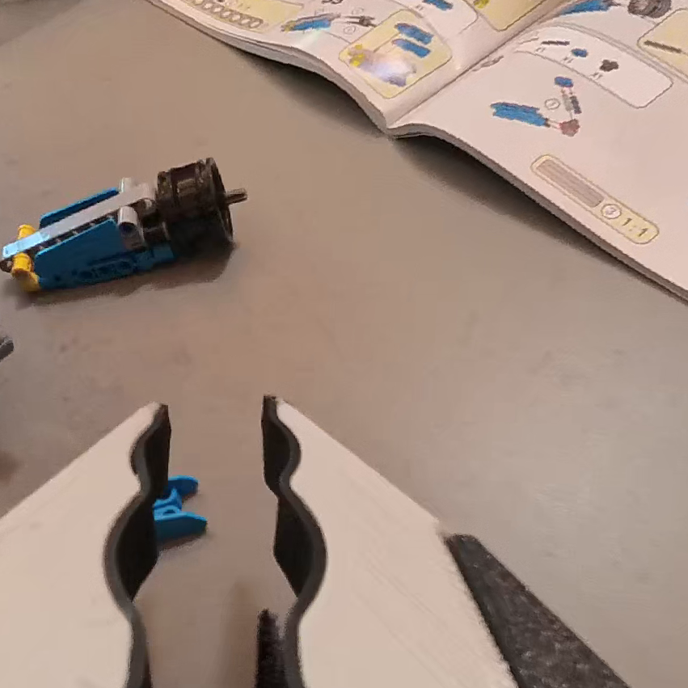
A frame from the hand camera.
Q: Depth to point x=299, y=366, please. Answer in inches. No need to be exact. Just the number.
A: 9
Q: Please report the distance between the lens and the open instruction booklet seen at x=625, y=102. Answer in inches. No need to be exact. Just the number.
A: 11
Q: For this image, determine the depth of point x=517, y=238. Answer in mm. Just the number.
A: 253
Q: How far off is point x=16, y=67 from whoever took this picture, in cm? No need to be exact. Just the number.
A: 36
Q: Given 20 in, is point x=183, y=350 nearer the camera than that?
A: Yes.
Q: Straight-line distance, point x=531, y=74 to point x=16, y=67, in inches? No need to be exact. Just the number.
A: 10
